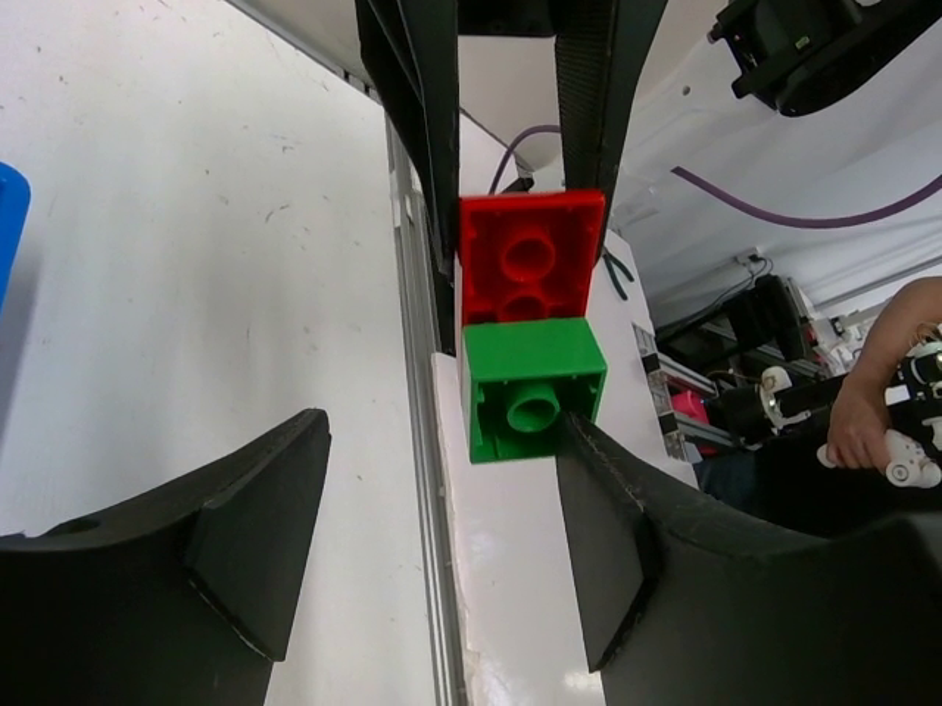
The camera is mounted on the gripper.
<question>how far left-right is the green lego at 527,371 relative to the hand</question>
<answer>To line the gripper up with the green lego at 527,371, it needs to move 2.1 cm right.</answer>
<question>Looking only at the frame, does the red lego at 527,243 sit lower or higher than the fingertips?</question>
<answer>In the frame, the red lego at 527,243 appears higher than the fingertips.</answer>
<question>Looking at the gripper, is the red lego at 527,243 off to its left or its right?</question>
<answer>To center on the red lego at 527,243, the arm must translate right.</answer>
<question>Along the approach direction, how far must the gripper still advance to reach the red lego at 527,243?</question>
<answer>Along the tool axis, the red lego at 527,243 sits beyond the tool tip by 2.3 cm.</answer>
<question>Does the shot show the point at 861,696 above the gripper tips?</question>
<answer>No.</answer>
